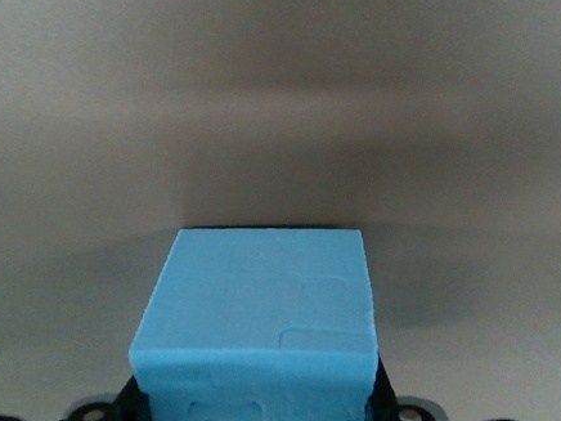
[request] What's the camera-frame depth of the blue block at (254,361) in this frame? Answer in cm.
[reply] Roughly 11.7 cm.
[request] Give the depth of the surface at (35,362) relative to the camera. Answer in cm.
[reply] 19.9 cm from the camera.
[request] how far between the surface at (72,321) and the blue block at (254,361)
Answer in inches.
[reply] Close to 4.0 in.
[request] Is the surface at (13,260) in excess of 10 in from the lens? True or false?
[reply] false
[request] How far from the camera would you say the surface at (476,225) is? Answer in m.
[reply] Depth: 0.175 m.
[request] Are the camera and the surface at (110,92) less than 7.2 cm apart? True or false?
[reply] false
